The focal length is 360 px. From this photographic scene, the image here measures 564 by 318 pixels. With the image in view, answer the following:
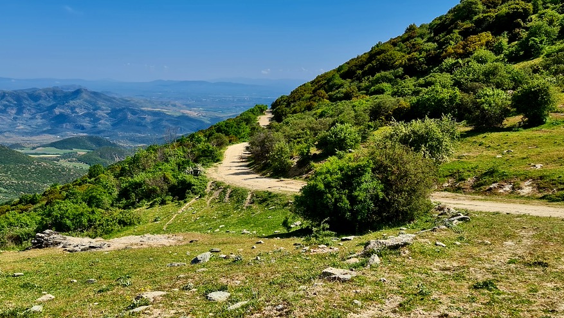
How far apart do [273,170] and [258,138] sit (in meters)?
7.54

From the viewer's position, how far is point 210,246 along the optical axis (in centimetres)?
2184

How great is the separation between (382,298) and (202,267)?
27.3 feet

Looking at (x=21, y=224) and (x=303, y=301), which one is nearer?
(x=303, y=301)

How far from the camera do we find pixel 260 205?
35.5 meters

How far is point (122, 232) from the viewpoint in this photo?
33.5 meters

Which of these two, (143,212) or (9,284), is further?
(143,212)

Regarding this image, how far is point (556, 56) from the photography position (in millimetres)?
55415

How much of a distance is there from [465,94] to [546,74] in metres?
12.1

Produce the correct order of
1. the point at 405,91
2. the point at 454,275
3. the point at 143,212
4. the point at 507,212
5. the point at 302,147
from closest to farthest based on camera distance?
the point at 454,275 → the point at 507,212 → the point at 143,212 → the point at 302,147 → the point at 405,91

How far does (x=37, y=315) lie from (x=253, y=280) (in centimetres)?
735

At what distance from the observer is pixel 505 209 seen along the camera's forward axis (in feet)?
82.1

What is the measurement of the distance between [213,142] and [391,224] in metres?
50.3

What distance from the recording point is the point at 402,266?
14.1m

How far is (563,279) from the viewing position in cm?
1249

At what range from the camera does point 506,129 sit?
4216 centimetres

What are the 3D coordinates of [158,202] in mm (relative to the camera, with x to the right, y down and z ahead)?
(-15688, 5462, 43720)

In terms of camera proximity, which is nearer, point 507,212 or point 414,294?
point 414,294

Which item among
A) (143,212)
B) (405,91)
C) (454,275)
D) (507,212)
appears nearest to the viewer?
(454,275)

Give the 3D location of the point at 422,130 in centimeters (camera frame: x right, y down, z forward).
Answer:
(1256, -258, 3427)

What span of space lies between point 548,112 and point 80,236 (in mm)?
49229

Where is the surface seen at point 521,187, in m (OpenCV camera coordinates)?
(17.80, 2.12, 29.41)

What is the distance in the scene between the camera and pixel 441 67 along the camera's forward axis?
7245 centimetres
